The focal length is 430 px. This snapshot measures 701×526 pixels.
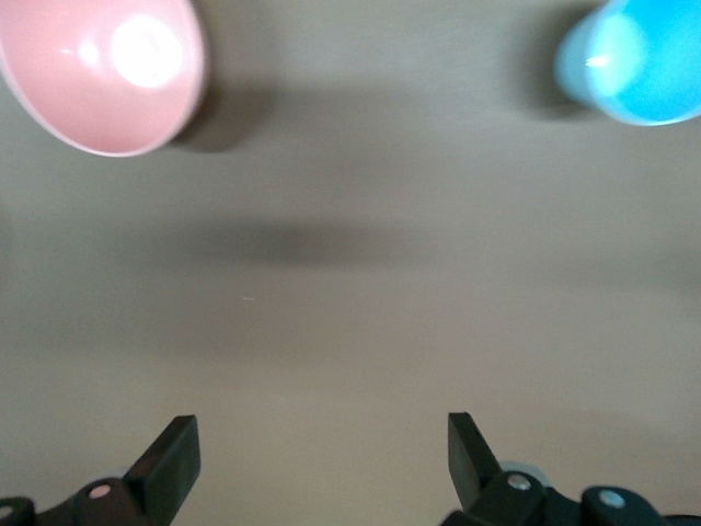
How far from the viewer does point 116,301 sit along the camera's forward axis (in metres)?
0.41

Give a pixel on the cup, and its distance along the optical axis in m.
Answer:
(645, 61), 0.266 m

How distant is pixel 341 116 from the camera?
0.32 metres

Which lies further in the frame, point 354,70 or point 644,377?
point 644,377

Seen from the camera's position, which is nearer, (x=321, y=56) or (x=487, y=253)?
(x=321, y=56)

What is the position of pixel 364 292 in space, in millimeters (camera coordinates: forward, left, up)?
(376, -10, -24)

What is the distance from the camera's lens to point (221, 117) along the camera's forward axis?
33.3 cm

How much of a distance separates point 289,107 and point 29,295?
0.32 meters

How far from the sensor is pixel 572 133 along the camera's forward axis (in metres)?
0.31

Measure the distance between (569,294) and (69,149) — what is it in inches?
17.35

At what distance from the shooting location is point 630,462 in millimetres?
414

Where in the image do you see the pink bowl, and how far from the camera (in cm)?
[104,72], 31.8 cm

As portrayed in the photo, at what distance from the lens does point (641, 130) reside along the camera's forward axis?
0.30m

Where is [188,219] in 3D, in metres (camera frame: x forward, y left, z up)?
(0.368, 0.143, 0.039)

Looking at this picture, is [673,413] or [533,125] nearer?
[533,125]

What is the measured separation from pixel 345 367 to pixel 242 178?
0.650 feet

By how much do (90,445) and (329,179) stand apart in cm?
42.0

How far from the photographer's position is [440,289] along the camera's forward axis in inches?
14.47

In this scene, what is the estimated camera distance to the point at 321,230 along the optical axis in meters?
0.36
